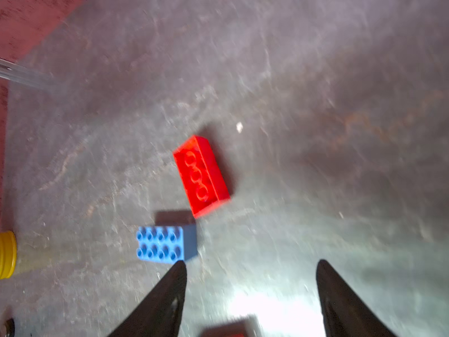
Input: sideways move needed to align with the studs-up blue brick near (167,243)? Measure in inches. A rough figure will do. Positive means left.
Output: 3
Input: how much further does the gripper need to advance to be level with the studs-up blue brick near (167,243)
Measure in inches. A rough figure will do.
Output: 3
Input: Estimate the straight-line distance from the gripper tips to the red lego brick near (204,185). Measure in inches. A rough figure will do.
Output: 4
